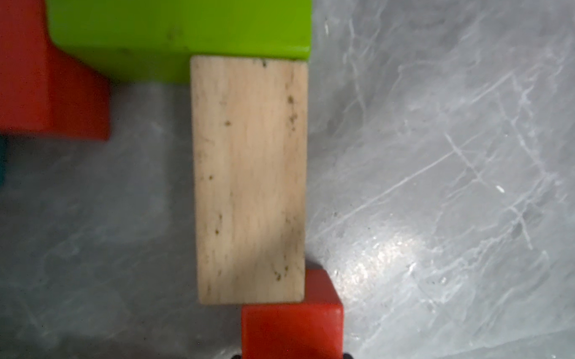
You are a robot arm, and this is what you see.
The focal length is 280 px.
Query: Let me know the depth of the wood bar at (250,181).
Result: 7.4 centimetres or so.
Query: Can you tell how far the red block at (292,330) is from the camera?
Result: 7.5 centimetres or so.
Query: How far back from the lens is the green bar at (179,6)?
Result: Around 7.1 centimetres.
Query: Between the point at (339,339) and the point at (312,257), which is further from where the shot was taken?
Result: The point at (312,257), I'd say.
